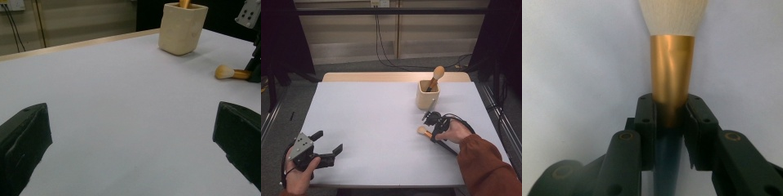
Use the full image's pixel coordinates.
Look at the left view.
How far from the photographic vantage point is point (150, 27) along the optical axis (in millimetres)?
1363

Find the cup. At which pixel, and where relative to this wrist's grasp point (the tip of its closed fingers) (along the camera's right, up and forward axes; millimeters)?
(181, 27), offset (116, 169, 301)

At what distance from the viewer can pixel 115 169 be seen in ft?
0.623

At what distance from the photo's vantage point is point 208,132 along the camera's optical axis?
0.248 meters

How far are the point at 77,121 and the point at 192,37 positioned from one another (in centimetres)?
34.8

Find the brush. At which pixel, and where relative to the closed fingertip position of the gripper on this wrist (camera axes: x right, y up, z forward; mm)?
[227, 72], offset (192, 57, 256)

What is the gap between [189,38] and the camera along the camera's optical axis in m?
0.433

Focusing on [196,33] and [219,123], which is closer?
[219,123]

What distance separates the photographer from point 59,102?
0.272m

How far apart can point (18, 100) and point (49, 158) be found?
13.1 centimetres

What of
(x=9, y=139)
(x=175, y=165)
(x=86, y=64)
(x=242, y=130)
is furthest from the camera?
(x=86, y=64)

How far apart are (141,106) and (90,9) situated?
4.977 feet

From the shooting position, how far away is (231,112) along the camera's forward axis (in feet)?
0.279

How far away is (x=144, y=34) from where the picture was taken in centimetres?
65.7

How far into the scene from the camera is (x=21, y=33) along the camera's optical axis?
1258mm

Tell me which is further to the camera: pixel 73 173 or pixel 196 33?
pixel 196 33

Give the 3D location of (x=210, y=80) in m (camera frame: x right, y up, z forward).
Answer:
(0.159, 0.035, 0.368)

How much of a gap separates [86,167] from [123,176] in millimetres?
41

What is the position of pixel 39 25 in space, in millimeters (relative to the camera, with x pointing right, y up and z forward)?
(-712, 566, 1319)
